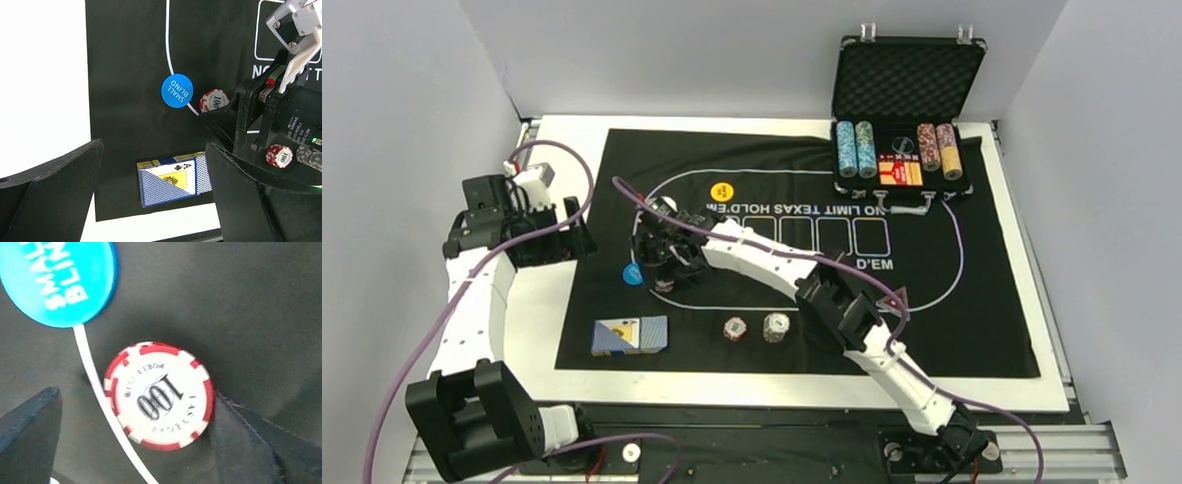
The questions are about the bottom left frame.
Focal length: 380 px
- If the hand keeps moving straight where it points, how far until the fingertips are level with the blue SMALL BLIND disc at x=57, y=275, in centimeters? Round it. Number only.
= 3
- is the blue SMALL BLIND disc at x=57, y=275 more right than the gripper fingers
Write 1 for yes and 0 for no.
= 0
